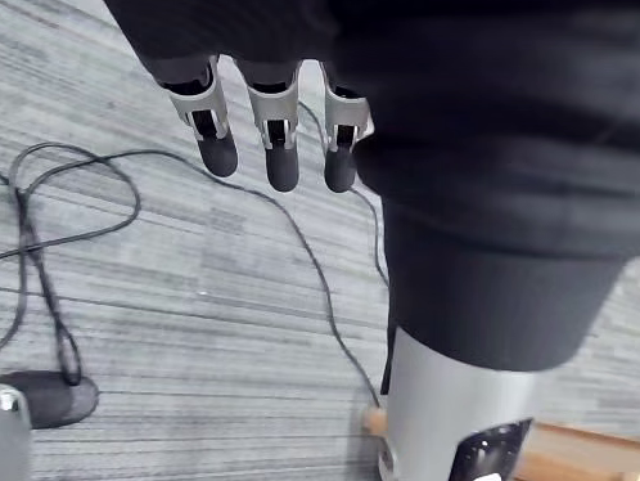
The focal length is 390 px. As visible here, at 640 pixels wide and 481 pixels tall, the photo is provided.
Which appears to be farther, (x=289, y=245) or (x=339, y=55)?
(x=289, y=245)

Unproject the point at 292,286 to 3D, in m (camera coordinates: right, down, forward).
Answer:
(-0.048, 0.082, 0.703)

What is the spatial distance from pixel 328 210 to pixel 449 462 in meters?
0.68

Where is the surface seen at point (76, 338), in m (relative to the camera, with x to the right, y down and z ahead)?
(-0.321, 0.131, 0.554)

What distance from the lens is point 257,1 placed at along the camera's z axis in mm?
66

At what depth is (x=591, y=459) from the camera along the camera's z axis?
0.41m

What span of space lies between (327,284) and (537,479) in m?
0.43

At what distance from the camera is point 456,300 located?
0.07 meters

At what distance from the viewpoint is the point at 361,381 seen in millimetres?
736

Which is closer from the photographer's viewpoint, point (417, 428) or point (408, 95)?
point (408, 95)

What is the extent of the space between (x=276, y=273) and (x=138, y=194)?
247mm

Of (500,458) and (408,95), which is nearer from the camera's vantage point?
(408,95)

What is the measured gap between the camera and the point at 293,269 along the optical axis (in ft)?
2.33

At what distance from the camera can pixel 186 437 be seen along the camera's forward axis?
0.59 meters

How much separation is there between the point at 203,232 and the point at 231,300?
0.393 ft

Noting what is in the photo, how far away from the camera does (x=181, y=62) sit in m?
0.10

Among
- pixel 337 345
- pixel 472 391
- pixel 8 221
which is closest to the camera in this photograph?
pixel 472 391

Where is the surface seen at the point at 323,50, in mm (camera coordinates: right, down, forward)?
(1, -34, 70)

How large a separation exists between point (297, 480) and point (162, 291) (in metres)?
0.38

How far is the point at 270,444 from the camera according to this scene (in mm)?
644

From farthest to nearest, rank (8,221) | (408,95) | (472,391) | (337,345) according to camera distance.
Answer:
(337,345)
(8,221)
(472,391)
(408,95)

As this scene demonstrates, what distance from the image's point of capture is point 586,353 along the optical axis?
1.11 metres
